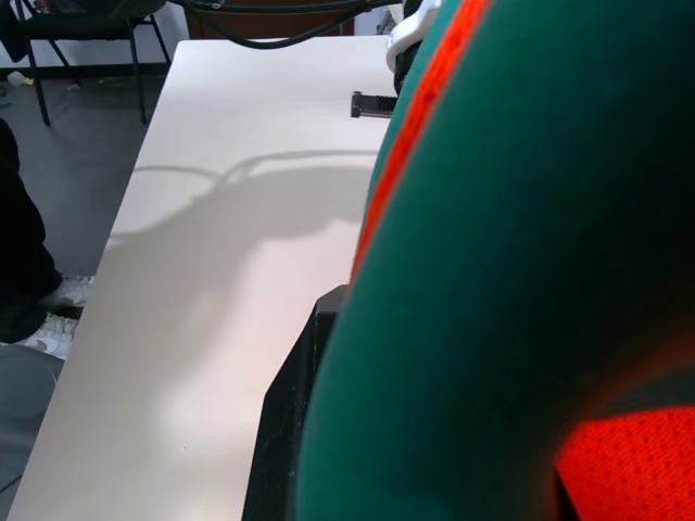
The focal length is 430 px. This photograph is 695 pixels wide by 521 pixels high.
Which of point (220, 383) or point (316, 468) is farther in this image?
point (220, 383)

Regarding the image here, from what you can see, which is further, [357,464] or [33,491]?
[33,491]

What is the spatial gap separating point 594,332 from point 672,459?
3.6 cm

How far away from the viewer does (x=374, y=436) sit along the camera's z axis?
60 millimetres

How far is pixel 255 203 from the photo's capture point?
0.304 metres

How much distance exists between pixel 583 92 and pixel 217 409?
0.191m

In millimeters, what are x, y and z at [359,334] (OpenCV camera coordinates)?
(3, 11, 62)

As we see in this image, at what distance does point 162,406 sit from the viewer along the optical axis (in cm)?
19.4

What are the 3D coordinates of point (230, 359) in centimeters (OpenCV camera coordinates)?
(-5.6, 5.0, 21.4)

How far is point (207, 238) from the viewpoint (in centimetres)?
27.8

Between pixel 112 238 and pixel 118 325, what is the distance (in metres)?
0.078

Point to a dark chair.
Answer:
(87, 32)

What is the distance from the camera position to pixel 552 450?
6.7 centimetres

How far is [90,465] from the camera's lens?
175 mm

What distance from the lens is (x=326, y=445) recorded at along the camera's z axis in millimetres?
65

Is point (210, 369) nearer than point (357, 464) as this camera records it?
No

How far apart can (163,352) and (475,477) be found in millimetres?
189

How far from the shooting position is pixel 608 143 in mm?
47
